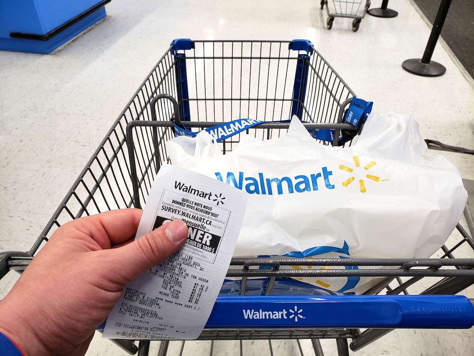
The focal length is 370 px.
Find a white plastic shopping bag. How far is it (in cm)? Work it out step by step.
Pixel: (336, 194)
Edges: (173, 163), (462, 208)
Span in the image = sqrt((462 - 173)^2 + (208 - 163)^2) = 292 px
Real span: about 33.5 cm
Depth = focal length * real span / span in the image = 370 * 33.5 / 292 = 42.4 cm
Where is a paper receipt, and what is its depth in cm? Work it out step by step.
Pixel: (188, 266)
Edges: (149, 338), (212, 178)
Span in the image = sqrt((212 - 149)^2 + (338 - 178)^2) = 172 px
Real span: about 15.8 cm
Depth = focal length * real span / span in the image = 370 * 15.8 / 172 = 34.0 cm
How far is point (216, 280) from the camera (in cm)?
33.7
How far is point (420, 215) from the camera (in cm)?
39.4
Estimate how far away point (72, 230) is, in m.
0.338
